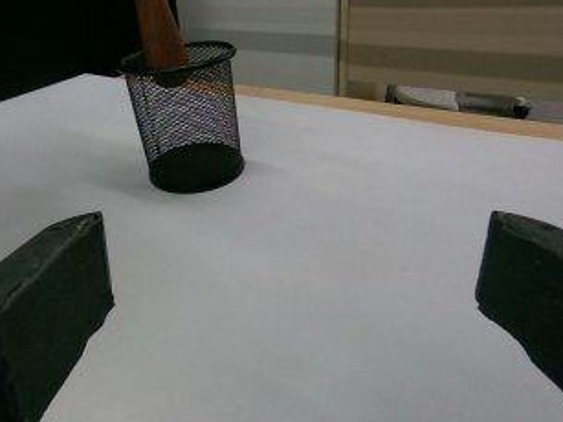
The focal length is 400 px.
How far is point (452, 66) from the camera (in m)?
1.311
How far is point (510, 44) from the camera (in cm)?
118.7
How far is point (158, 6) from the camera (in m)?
0.271
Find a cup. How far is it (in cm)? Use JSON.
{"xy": [186, 120], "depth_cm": 29.6}
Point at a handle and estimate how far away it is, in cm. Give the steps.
Location: (158, 28)
Endpoints: (140, 27), (175, 21)
Apparent size = sqrt((175 - 140)^2 + (27 - 21)^2) = 36 px
Real size ≈ 2.4 cm
Depth = focal length * real size / apparent size = 400 * 2.4 / 36 = 26.7 cm
